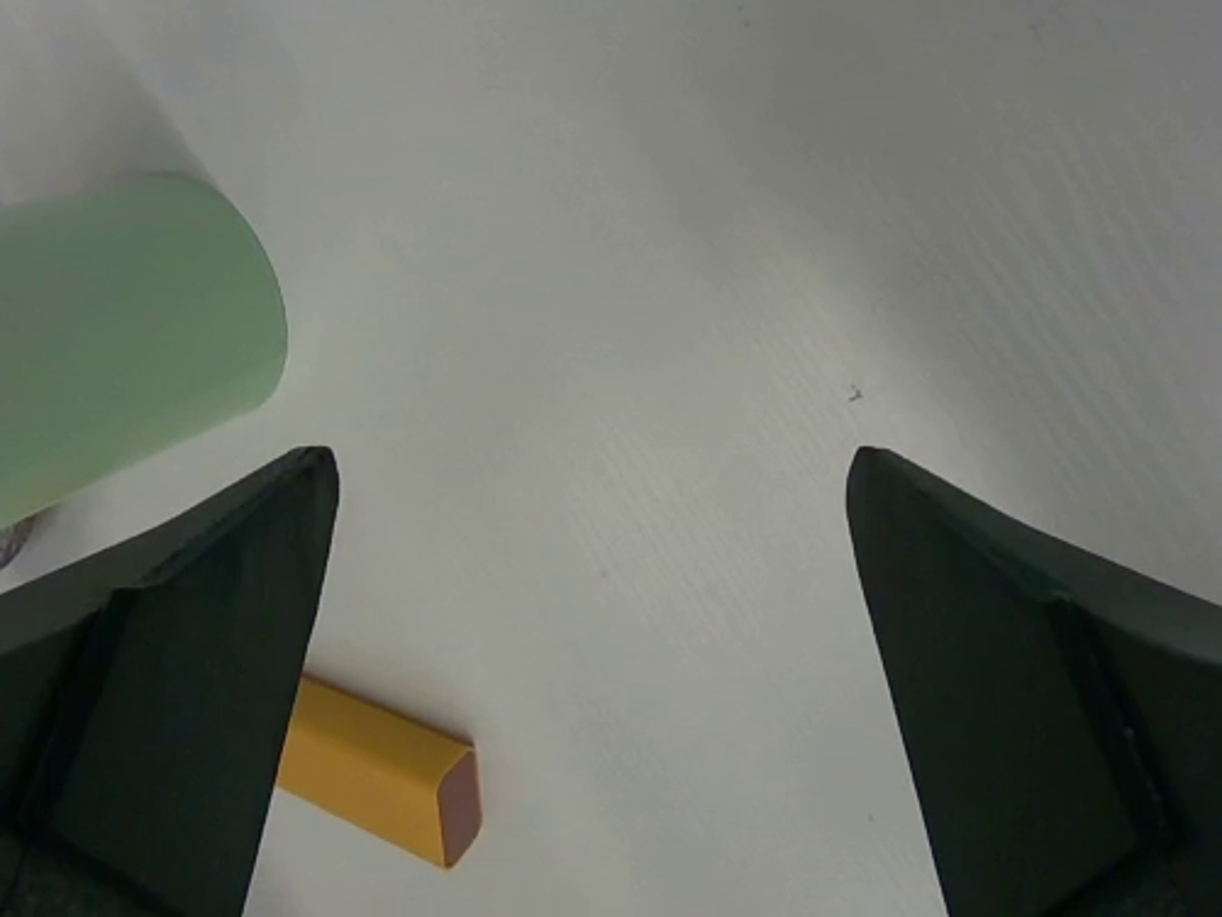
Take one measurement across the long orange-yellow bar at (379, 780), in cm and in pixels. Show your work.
True size ≈ 5.4 cm
Endpoints: (359, 827), (407, 717)
Size in the image = √((407 - 359)² + (827 - 717)²) = 120 px
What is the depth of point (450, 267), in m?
0.326
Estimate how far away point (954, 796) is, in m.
0.106
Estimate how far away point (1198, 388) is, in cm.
22.8
